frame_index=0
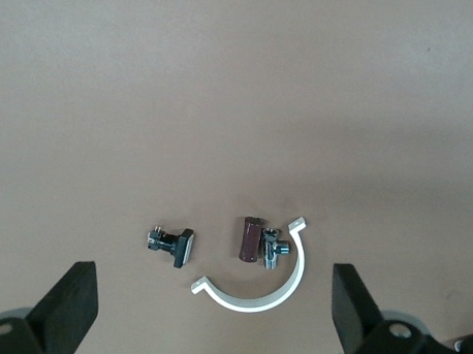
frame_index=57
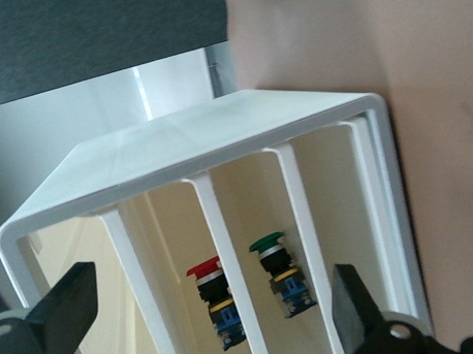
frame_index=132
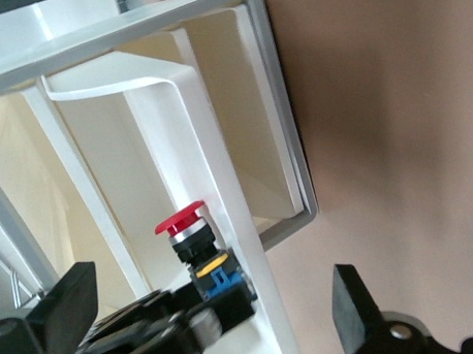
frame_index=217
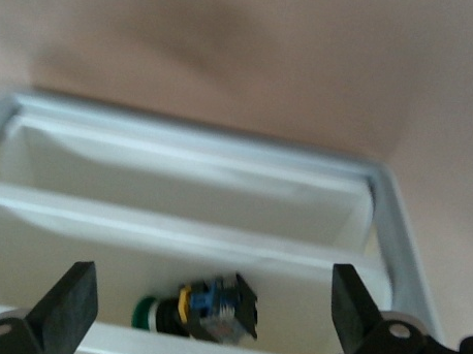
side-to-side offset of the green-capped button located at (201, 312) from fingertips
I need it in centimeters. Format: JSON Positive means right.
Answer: {"right_cm": -1.4}
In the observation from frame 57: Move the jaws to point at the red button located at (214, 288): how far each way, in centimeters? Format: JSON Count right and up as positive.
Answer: {"right_cm": -1.4, "up_cm": -9.9}
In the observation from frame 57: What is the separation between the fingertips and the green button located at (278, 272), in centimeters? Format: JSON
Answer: {"estimate_cm": 24.2}
